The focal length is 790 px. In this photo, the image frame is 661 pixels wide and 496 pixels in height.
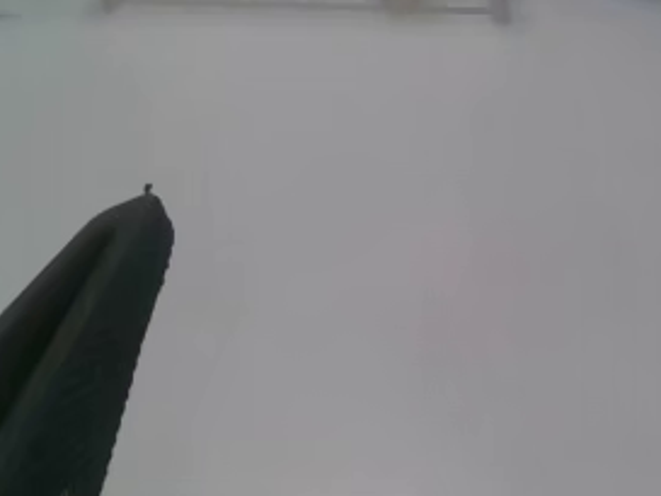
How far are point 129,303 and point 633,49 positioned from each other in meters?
0.40

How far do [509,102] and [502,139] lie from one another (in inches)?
1.26

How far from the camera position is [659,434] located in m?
0.25

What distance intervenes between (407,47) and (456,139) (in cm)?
8.8

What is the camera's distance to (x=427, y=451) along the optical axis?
0.25 meters

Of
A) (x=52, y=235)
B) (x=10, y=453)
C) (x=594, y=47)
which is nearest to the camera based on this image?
(x=10, y=453)

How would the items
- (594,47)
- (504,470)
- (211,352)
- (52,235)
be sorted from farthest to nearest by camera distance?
(594,47), (52,235), (211,352), (504,470)

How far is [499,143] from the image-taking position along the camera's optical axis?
374 millimetres

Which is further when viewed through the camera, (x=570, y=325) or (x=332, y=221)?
(x=332, y=221)

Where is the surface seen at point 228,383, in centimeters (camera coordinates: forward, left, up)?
(27.7, 3.5, -4.7)

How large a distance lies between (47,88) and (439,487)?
295mm

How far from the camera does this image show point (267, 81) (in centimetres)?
41.7

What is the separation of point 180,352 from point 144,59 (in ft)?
0.68

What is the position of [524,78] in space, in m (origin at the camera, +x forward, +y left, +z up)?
(0.414, -0.104, 0.091)

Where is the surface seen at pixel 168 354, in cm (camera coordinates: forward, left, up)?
(28.8, 5.7, -3.8)

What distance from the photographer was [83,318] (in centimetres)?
9.6

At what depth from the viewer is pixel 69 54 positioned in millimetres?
442

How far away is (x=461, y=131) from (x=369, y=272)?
4.17 inches

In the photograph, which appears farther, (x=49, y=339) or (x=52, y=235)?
(x=52, y=235)

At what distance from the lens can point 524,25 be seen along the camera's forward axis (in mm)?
455

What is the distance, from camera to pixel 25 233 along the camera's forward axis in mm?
338

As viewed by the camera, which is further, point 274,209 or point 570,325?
point 274,209

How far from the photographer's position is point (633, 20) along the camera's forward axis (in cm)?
45.8
